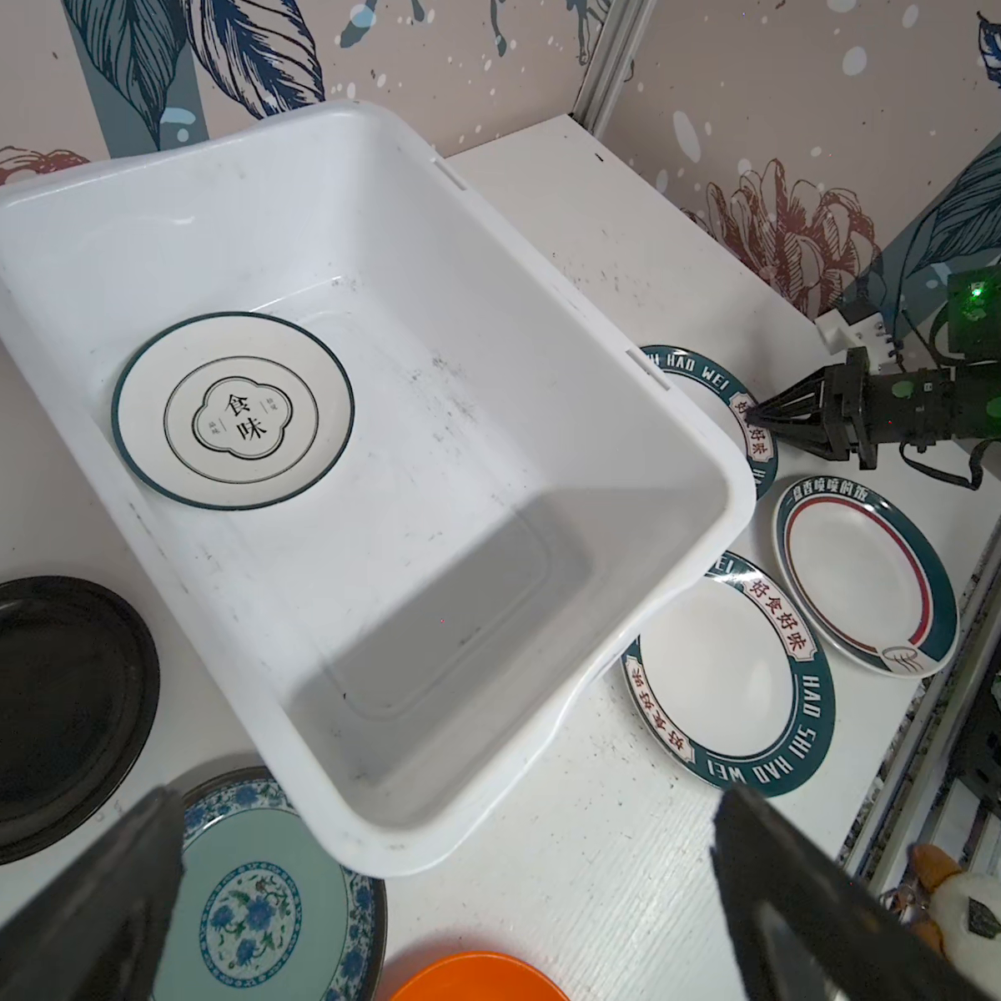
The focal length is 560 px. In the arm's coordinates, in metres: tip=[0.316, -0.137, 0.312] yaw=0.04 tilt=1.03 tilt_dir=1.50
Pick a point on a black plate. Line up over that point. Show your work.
Black plate: pixel (9, 714)
Spot straight below the gripper: (371, 842)
Gap right in the image ~ -0.208 m
Gap up in the image ~ 0.064 m
Image right, in the arm's axes = (cos(yaw), sin(yaw)) = (cos(0.04), sin(0.04)) = (0.999, 0.040)
Image up, in the arm's axes = (-sin(yaw), cos(yaw)) = (-0.040, 0.999)
Move = gap right * image right + gap up * image up = -0.208 * (0.999, 0.040) + 0.064 * (-0.040, 0.999) = (-0.210, 0.056) m
New position = tip + move = (0.316, -0.137) + (-0.210, 0.056) = (0.106, -0.081) m
Length of the move = sqrt((-0.210)**2 + 0.056**2) = 0.217 m
Lined up to begin with (within 0.02 m)? 0.217 >= 0.02, so no
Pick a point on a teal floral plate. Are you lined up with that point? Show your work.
Teal floral plate: pixel (276, 929)
Spot straight below the gripper: (371, 842)
Gap right in the image ~ -0.040 m
Gap up in the image ~ -0.036 m
Image right, in the arm's axes = (cos(yaw), sin(yaw)) = (cos(0.04), sin(0.04)) = (0.999, 0.040)
Image up, in the arm's axes = (-sin(yaw), cos(yaw)) = (-0.040, 0.999)
Move = gap right * image right + gap up * image up = -0.040 * (0.999, 0.040) + (-0.036) * (-0.040, 0.999) = (-0.039, -0.038) m
New position = tip + move = (0.316, -0.137) + (-0.039, -0.038) = (0.277, -0.175) m
Length of the move = sqrt((-0.039)**2 + (-0.038)**2) = 0.054 m
Lined up (within 0.02 m)? 0.054 >= 0.02, so no
